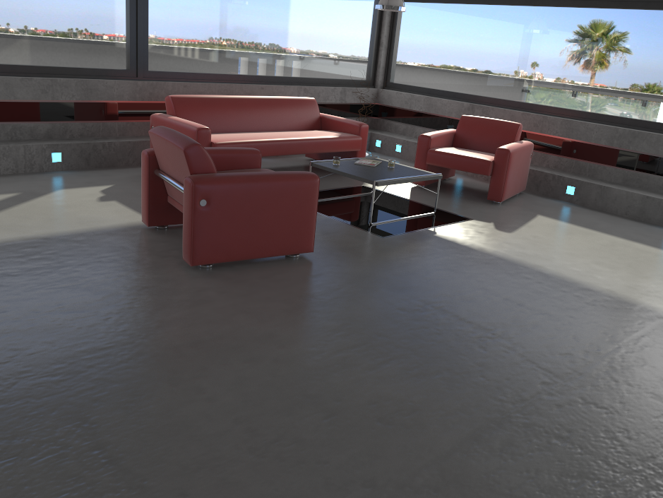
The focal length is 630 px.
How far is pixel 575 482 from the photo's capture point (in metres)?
2.60

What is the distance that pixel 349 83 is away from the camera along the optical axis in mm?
10077

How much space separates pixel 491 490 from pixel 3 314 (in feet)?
9.07

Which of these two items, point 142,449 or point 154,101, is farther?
point 154,101

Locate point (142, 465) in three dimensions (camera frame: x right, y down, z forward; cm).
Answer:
(-74, 85, 245)

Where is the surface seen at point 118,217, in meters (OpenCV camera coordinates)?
(-1.87, -0.27, 5.48)

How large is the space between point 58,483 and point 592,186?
22.9ft

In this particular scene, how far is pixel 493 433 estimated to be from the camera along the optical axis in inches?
114

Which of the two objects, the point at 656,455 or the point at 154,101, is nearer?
the point at 656,455

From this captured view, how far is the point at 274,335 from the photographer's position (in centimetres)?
361

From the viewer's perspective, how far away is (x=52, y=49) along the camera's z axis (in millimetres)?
6953

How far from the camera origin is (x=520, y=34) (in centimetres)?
864

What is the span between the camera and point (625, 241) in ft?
20.7

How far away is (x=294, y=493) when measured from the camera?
238 centimetres

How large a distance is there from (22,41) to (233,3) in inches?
109

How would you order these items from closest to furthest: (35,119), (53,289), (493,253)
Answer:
(53,289) < (493,253) < (35,119)

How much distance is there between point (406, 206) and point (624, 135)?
9.88 feet

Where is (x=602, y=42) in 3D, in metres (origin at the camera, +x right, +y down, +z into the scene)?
(3.40, -2.60, 7.85)

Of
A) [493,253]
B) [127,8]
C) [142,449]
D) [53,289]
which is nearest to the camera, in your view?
[142,449]

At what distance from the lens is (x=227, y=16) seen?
8306mm

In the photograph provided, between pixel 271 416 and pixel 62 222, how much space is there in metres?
3.22

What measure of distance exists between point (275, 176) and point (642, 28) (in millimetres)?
5470

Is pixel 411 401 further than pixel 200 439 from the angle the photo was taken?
Yes
